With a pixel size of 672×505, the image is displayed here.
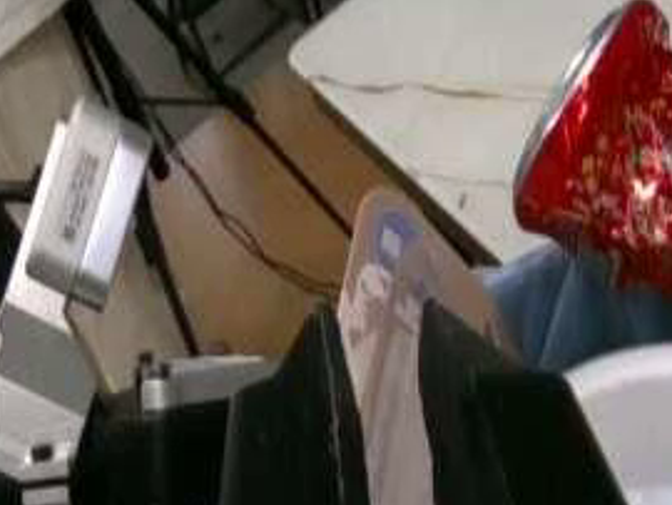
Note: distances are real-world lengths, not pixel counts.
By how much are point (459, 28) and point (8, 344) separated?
1.756 feet

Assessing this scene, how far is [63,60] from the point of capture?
48.46 inches

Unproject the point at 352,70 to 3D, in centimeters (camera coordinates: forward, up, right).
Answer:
(73.1, 11.9, 1.4)

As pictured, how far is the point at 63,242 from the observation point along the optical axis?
20.9cm

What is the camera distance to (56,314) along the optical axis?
20.8 centimetres

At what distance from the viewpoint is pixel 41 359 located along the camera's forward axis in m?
0.20

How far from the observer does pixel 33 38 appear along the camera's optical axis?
1187mm

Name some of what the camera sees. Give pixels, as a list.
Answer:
- crushed red can [655,167]

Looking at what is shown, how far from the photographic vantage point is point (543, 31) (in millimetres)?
614

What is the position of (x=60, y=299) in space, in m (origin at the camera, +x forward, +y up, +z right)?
(0.210, -0.010, -0.073)

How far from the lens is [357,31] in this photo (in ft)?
2.57

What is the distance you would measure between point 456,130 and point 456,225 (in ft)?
0.28

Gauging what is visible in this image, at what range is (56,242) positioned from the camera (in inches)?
8.19
